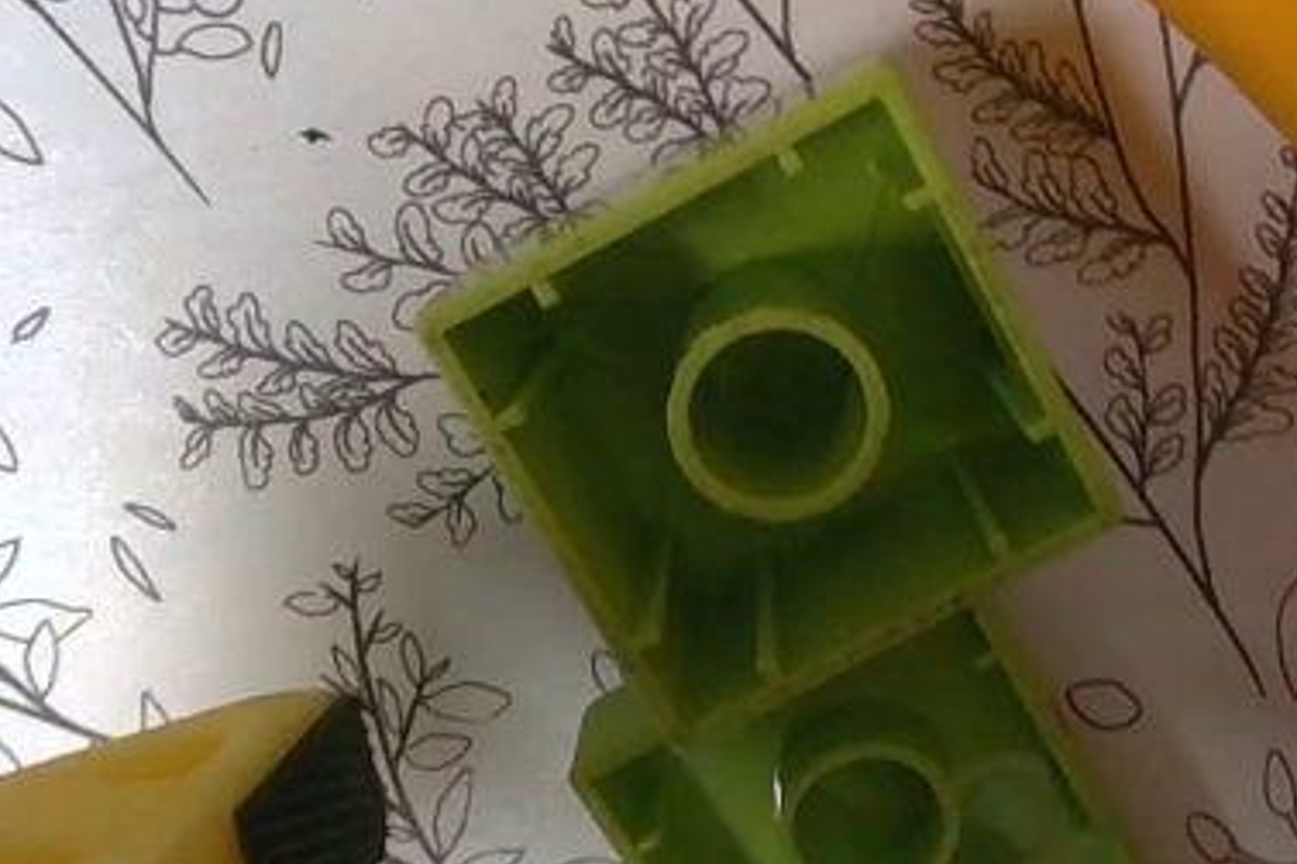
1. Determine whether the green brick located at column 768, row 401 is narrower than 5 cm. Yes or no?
Yes
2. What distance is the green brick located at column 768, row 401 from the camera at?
It's about 3.5 in away.
